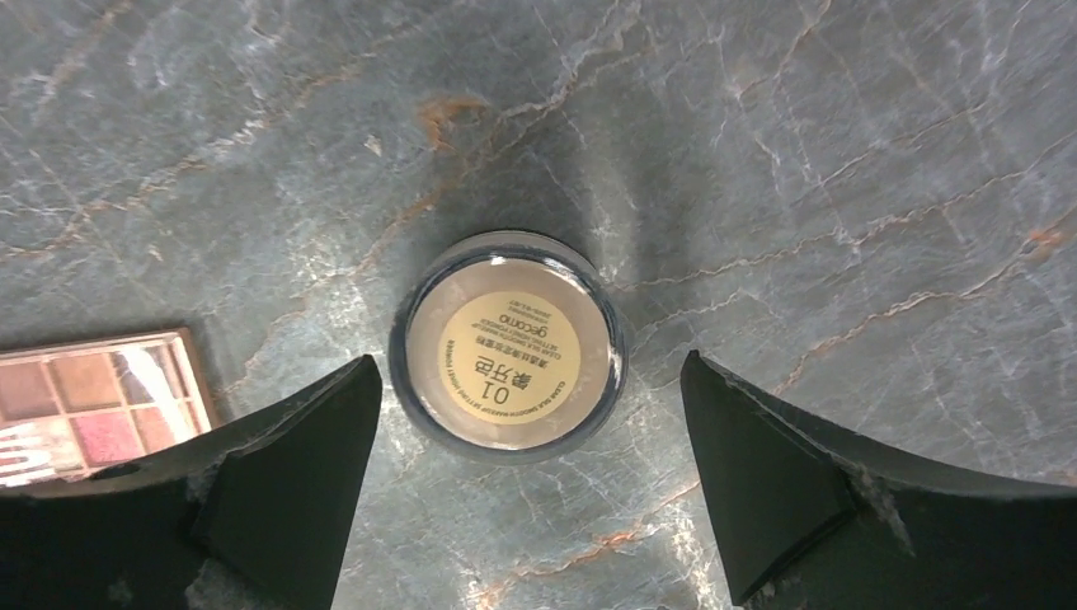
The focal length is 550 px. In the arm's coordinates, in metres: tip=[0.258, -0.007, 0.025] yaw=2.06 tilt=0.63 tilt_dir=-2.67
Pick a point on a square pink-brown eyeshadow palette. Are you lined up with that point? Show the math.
Square pink-brown eyeshadow palette: at (102, 399)
Spot straight below the gripper: (529, 368)
Offset right in the image ≈ -0.130 m
Offset up in the image ≈ -0.016 m
Image right, in the arm's axes = (cos(yaw), sin(yaw)) = (cos(2.06), sin(2.06)) = (-0.470, 0.883)
Image up, in the arm's axes = (-sin(yaw), cos(yaw)) = (-0.883, -0.470)
Move = offset right * image right + offset up * image up = -0.130 * (-0.470, 0.883) + (-0.016) * (-0.883, -0.470) = (0.075, -0.107) m
Goal = tip + move = (0.258, -0.007) + (0.075, -0.107) = (0.333, -0.114) m
Distance to move = sqrt(0.075^2 + (-0.107)^2) = 0.131 m
Lined up (within 0.02 m)? 0.131 >= 0.02, so no
